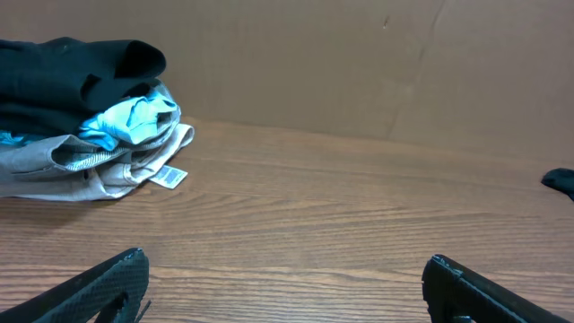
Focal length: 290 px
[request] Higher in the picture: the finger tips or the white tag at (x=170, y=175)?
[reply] The white tag at (x=170, y=175).
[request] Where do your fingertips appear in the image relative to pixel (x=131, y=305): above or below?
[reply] Above.
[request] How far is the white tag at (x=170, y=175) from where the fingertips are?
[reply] 34.7 centimetres.
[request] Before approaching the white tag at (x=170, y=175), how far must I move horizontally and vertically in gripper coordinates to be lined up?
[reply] 16.2 centimetres left, 12.1 centimetres down.
